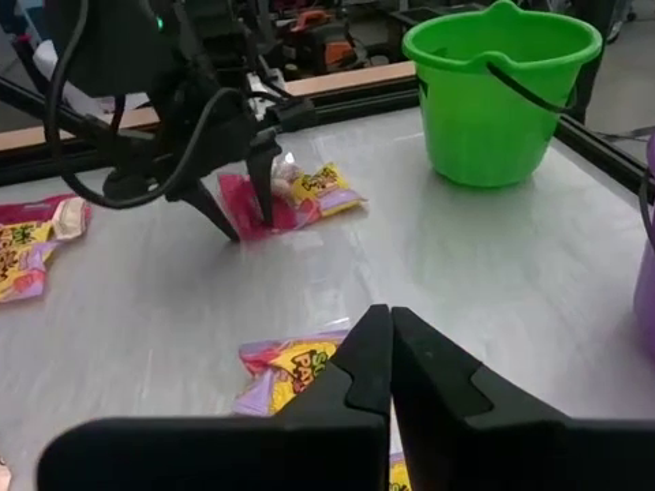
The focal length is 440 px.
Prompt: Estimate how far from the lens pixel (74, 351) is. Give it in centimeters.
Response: 33.4 cm

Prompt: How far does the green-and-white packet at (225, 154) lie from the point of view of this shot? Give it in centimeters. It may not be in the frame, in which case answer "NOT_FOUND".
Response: NOT_FOUND

